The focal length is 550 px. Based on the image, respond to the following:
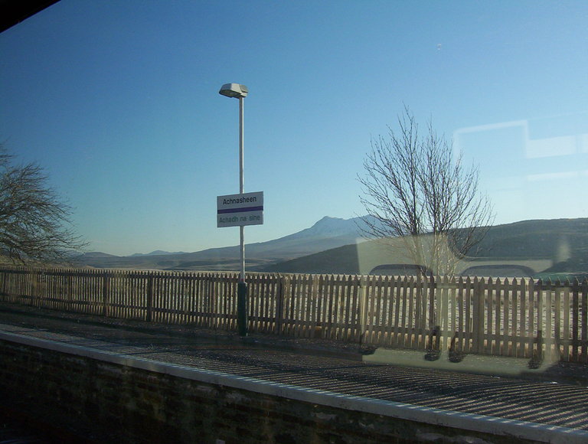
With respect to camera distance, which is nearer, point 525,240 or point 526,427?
point 526,427

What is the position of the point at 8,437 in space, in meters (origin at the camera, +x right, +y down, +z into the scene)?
(-3.95, 2.97, 7.52)

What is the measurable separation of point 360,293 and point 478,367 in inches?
117

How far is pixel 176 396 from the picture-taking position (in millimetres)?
6168

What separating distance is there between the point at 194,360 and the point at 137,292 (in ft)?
23.8

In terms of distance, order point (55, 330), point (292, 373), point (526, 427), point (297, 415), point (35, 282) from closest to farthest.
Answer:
point (526, 427) < point (297, 415) < point (292, 373) < point (55, 330) < point (35, 282)

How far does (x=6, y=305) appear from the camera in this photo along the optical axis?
1980 cm

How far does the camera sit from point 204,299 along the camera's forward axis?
1341cm

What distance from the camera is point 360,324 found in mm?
10758

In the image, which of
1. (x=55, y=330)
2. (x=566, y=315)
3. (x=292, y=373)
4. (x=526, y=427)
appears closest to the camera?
(x=526, y=427)

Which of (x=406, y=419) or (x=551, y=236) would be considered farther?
(x=551, y=236)

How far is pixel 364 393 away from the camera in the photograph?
6.04m

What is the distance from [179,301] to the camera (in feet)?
45.5

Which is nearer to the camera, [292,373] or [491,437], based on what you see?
[491,437]

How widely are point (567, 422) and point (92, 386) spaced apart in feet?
18.6

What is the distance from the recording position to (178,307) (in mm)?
13914

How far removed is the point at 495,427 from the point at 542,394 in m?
2.90

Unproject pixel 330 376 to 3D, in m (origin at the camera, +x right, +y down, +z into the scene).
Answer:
(0.48, 2.03, 7.16)

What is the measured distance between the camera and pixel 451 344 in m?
9.80

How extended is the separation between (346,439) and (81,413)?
4.35 m

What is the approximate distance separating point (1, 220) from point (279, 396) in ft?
68.1

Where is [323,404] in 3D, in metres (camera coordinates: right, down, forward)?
(0.27, 1.64, 4.91)

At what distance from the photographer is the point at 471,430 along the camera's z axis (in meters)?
4.07
